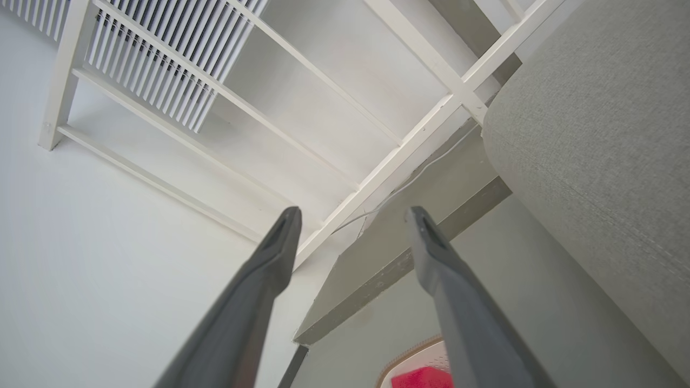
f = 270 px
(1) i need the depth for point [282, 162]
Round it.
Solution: 102 cm
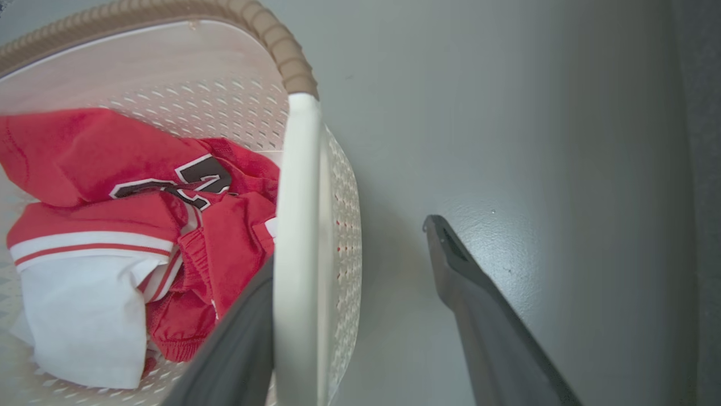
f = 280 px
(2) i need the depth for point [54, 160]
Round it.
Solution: 14 cm
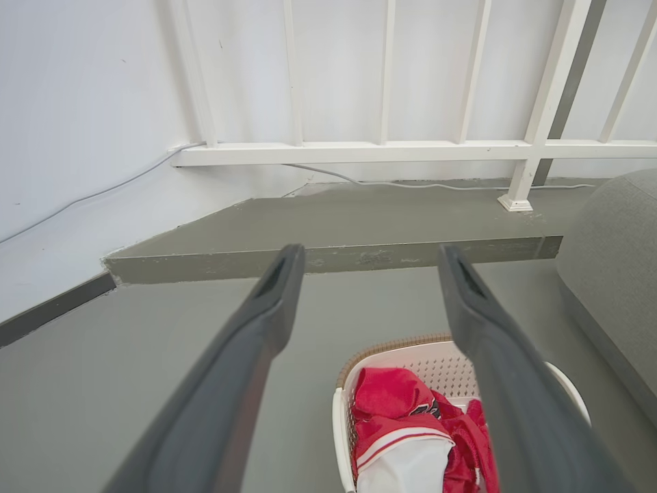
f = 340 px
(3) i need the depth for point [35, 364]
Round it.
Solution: 62 cm
